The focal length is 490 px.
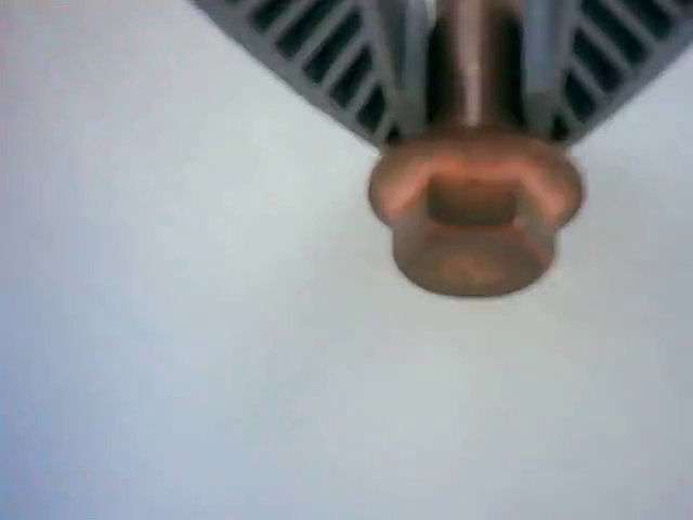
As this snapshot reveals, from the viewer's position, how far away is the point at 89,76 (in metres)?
0.129

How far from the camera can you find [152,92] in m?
0.131

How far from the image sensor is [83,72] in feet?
0.423

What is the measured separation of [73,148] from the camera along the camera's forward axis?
0.435 feet

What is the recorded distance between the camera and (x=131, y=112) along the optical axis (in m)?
0.133

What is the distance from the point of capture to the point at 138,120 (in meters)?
0.133

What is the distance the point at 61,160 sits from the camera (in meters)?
0.133

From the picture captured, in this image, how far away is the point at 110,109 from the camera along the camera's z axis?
0.132 metres
